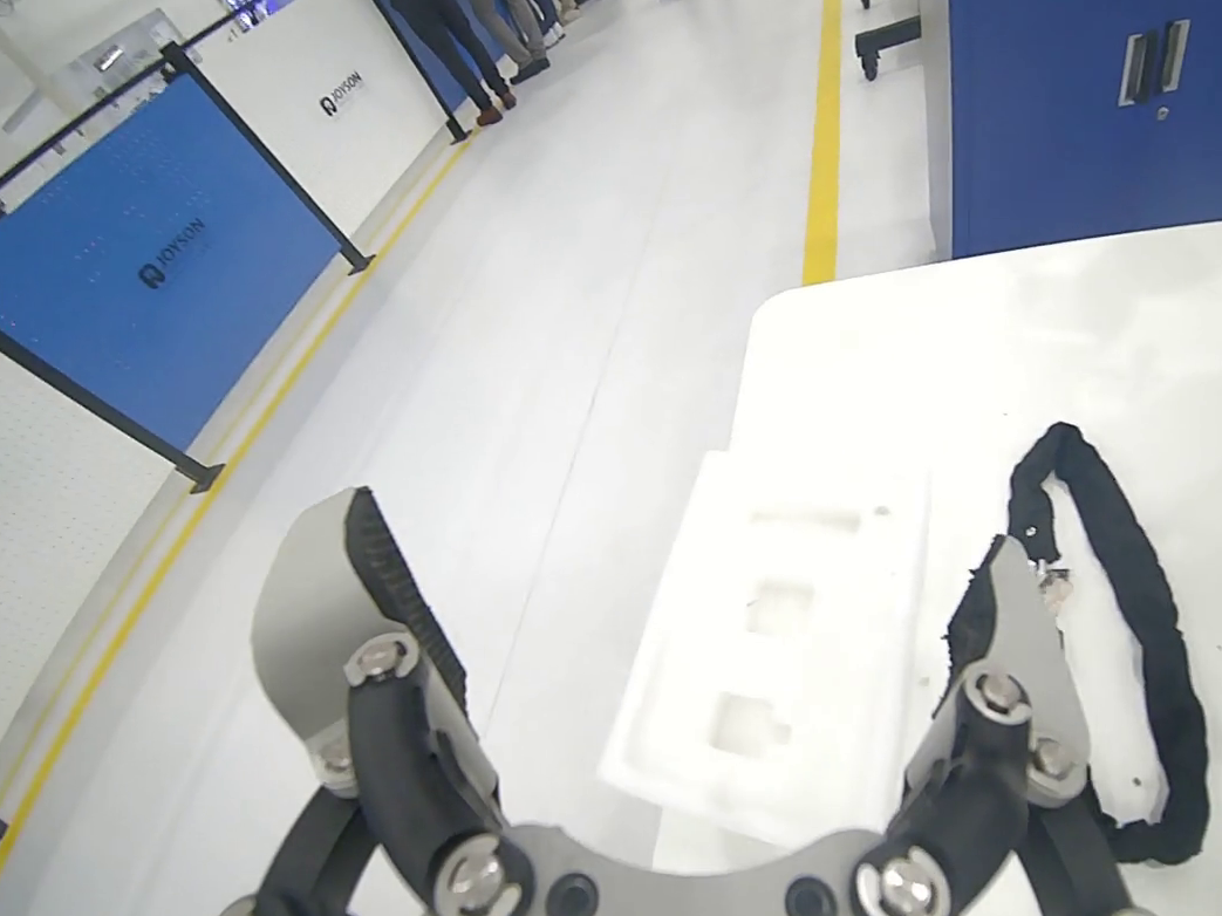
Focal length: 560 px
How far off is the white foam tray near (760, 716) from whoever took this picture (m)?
Approximately 0.405 metres.
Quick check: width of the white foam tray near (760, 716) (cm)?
Roughly 20.9 centimetres.
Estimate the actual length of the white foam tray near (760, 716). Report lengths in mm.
around 296 millimetres
